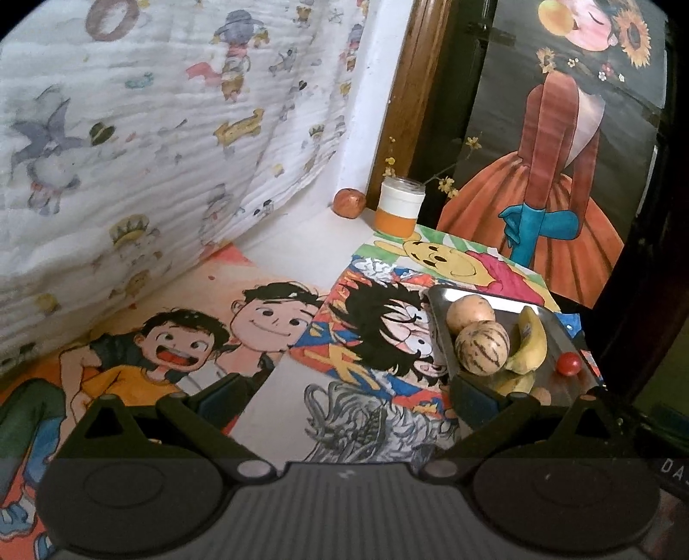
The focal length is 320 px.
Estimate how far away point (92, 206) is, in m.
0.14
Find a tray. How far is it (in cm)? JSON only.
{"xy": [565, 390], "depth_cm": 27.6}
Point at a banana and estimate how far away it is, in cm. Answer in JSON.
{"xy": [532, 353], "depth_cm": 28.7}
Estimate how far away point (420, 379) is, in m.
0.26
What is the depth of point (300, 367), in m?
0.23
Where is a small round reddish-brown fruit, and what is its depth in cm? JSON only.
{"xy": [350, 201], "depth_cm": 60.2}
